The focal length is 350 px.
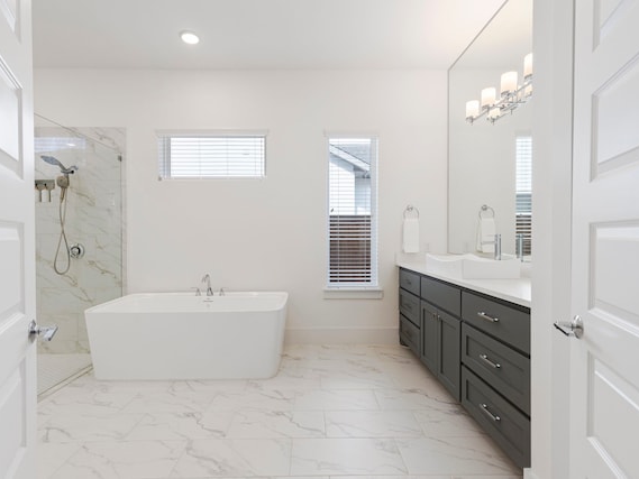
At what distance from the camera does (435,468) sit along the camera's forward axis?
5.48 ft

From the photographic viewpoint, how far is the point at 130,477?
1593 mm

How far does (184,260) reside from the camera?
3.45m

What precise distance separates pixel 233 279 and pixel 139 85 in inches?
82.8

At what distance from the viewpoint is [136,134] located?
11.2ft

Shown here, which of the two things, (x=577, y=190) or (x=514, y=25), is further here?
(x=514, y=25)

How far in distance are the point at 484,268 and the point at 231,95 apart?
2.77 m

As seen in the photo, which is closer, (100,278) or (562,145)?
(562,145)

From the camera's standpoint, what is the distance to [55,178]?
310cm

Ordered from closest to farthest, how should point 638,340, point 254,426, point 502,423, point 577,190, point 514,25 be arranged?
point 638,340, point 577,190, point 502,423, point 254,426, point 514,25

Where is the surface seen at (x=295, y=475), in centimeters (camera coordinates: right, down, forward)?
(-11, 108, 161)

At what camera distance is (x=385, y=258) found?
3507 mm

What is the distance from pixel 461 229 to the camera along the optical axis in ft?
10.5

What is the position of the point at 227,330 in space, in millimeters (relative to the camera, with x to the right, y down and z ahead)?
(-693, 682, 2618)

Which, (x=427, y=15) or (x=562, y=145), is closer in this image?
(x=562, y=145)

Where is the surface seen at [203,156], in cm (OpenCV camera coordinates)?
(-116, -83, 349)

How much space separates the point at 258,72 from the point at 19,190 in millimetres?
2978

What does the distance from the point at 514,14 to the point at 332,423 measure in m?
2.88

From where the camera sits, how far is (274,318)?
8.66ft

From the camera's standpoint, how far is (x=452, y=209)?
3.43 meters

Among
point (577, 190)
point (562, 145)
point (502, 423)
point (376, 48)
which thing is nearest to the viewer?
point (577, 190)

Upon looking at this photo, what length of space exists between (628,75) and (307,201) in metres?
2.82

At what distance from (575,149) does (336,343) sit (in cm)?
286
